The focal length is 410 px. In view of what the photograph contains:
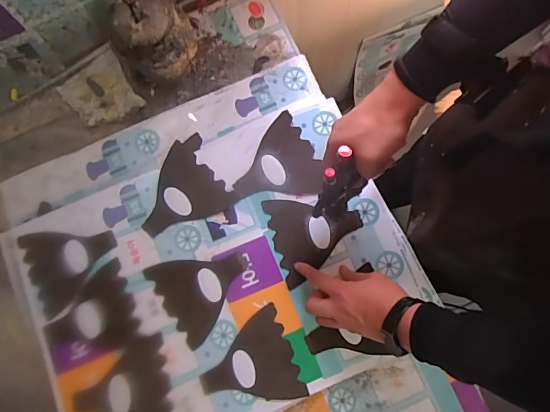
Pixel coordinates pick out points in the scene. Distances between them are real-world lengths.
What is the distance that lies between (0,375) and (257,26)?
640 mm

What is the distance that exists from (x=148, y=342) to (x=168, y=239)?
143 mm

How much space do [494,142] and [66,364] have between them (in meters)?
0.596

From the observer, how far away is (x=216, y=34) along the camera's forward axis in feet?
2.159

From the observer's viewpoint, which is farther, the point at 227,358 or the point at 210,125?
the point at 210,125

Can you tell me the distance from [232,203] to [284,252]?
0.342ft

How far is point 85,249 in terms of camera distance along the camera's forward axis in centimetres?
58.0

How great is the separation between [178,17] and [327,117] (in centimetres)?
25.1

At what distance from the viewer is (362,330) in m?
0.509

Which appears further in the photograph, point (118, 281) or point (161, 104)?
point (161, 104)

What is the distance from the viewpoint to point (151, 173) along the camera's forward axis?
60.5 centimetres

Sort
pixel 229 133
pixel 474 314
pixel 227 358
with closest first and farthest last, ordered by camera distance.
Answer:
pixel 474 314 < pixel 227 358 < pixel 229 133

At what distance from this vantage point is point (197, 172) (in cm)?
60.1

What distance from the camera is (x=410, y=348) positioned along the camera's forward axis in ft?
1.527

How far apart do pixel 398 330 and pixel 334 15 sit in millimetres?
827

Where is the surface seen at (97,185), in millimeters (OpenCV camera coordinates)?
(-270, -31, 618)

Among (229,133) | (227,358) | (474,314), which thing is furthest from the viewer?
(229,133)

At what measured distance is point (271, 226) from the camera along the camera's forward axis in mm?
593

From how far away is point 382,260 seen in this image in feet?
1.899

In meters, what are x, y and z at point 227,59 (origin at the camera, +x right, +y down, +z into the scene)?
(-0.076, -0.234, 0.651)

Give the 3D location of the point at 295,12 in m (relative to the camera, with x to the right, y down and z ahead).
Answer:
(0.051, -0.481, 1.008)

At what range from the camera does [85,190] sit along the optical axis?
0.615 metres
